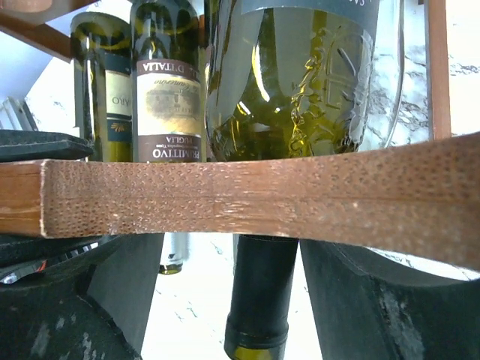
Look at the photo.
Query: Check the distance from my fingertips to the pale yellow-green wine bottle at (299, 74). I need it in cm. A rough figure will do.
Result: The pale yellow-green wine bottle at (299, 74) sits 8 cm from the gripper's fingertips.
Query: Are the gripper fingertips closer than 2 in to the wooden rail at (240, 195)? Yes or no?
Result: No.
